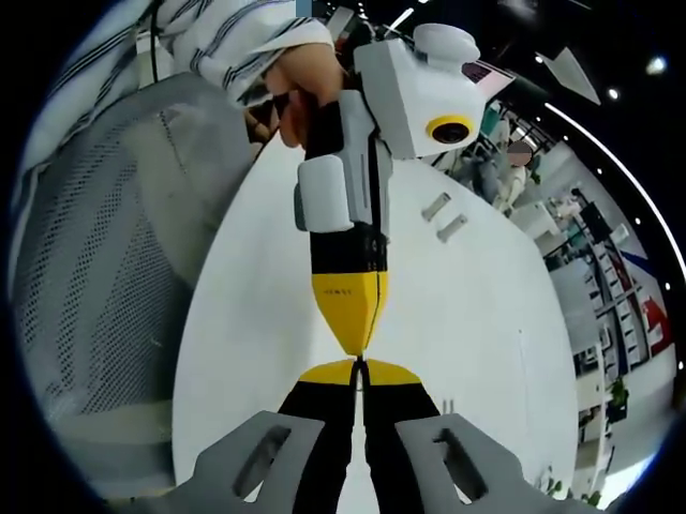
* **the spot at x=240, y=333 depth value:** 0.183 m
* **range the spot at x=240, y=333 to the spot at x=217, y=295:** 0.044 m
* **camera range to the spot at x=379, y=380:** 0.088 m
* **the spot at x=444, y=289 camera range:** 0.340 m
* **the spot at x=474, y=399 depth:** 0.253 m
* **the spot at x=217, y=295 camera range:** 0.189 m
* **distance from camera to the spot at x=300, y=111:** 0.115 m
